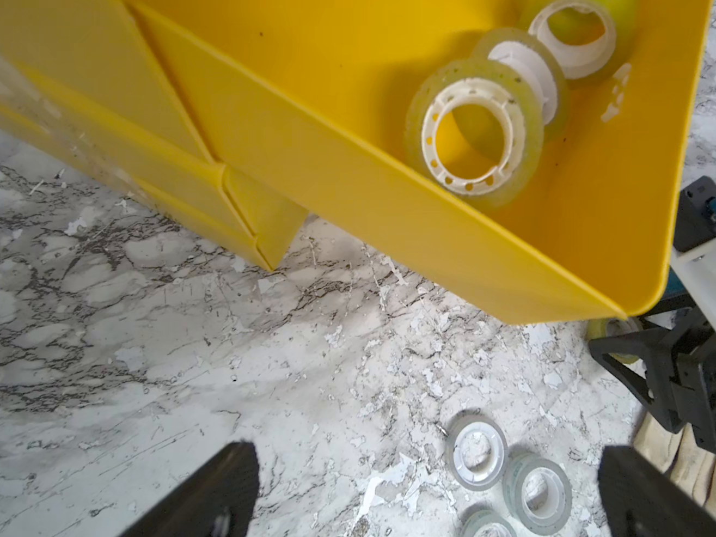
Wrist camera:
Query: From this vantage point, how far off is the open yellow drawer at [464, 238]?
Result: Roughly 88 millimeters.
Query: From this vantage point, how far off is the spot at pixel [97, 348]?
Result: Roughly 266 millimeters.
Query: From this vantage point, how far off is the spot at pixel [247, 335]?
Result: Roughly 273 millimeters.
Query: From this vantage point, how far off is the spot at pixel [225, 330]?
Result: Roughly 272 millimeters.
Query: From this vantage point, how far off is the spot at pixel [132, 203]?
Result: Roughly 285 millimeters.
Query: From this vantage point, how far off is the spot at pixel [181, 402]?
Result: Roughly 262 millimeters.
